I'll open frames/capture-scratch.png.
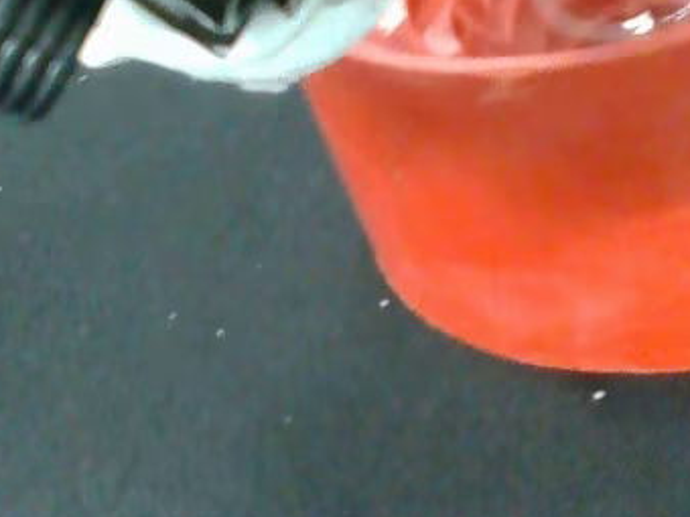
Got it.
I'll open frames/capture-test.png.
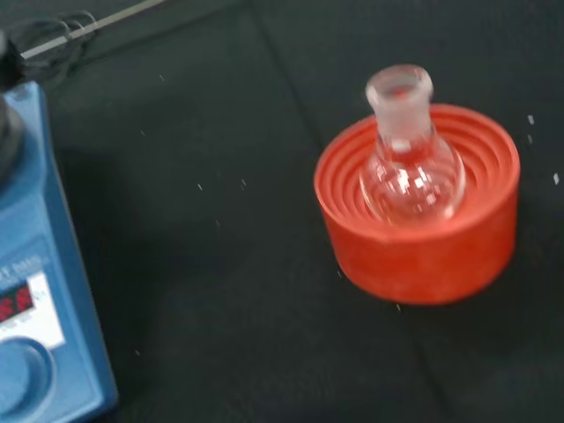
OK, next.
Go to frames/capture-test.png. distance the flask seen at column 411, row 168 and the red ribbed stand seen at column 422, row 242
~0.038 m

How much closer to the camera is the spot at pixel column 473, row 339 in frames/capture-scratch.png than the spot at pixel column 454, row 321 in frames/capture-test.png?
0.084 m

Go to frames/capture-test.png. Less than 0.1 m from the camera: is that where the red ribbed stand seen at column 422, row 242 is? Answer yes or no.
no

